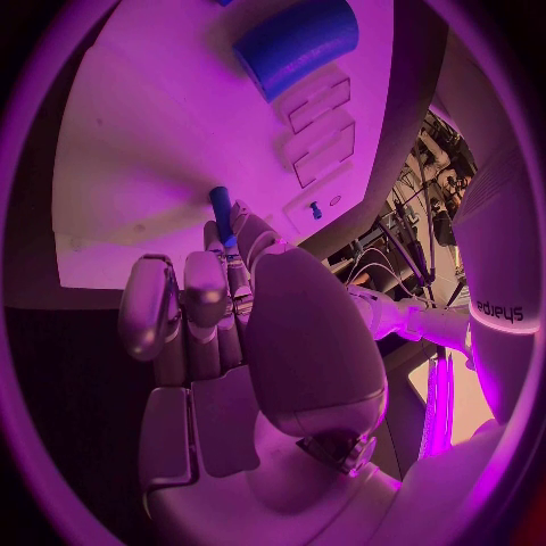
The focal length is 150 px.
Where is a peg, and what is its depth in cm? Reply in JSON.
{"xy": [222, 214], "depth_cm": 11.8}
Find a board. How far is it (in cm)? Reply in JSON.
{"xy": [148, 148], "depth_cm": 6.9}
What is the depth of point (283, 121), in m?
0.100
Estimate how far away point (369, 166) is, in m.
0.197
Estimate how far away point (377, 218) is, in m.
0.585
